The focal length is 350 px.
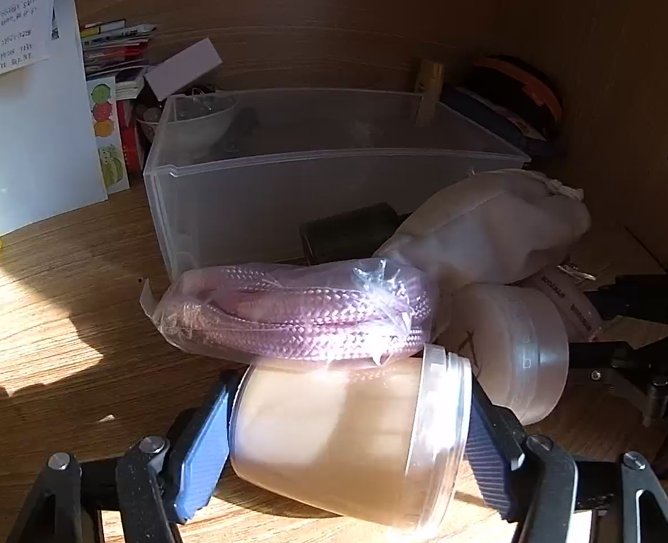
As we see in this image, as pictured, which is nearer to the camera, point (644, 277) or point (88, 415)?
point (88, 415)

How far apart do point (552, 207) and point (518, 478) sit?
12.5 cm

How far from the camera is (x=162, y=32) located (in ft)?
0.947

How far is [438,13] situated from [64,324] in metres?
0.566

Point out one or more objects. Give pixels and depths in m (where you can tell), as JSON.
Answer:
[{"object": "white pouch", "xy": [495, 229], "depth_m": 0.141}, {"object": "clear bin", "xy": [256, 184]}, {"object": "bagged purple rope", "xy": [296, 315]}, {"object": "bench", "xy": [63, 372], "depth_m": 0.144}, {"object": "tub", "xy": [341, 440], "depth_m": 0.089}]

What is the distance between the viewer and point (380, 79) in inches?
17.51

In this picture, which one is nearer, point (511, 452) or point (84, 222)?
point (511, 452)

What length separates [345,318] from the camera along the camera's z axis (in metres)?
0.108

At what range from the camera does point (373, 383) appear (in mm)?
99

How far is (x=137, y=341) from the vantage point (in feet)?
0.551

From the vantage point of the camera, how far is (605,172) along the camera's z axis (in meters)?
0.353

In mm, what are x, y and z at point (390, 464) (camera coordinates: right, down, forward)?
(15, 52, 83)

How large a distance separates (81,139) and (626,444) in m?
0.450

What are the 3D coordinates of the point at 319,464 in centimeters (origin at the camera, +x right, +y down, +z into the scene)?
(-0.4, 5.4, 8.8)

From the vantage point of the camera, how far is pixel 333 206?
0.686ft

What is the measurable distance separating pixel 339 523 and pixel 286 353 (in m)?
0.076

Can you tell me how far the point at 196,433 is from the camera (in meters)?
0.078

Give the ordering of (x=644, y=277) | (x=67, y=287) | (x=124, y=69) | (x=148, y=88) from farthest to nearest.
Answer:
(x=148, y=88) > (x=124, y=69) > (x=67, y=287) > (x=644, y=277)
